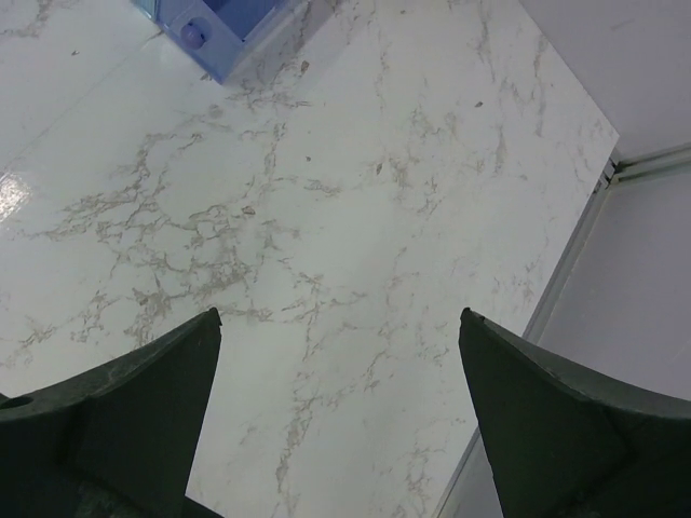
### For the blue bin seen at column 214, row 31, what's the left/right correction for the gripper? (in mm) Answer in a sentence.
Centering the tool tip on the blue bin seen at column 214, row 31 calls for a sideways translation of 99 mm to the left.

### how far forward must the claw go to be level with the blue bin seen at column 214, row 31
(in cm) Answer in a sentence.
The gripper's remaining advance to be level with the blue bin seen at column 214, row 31 is 27.4 cm.

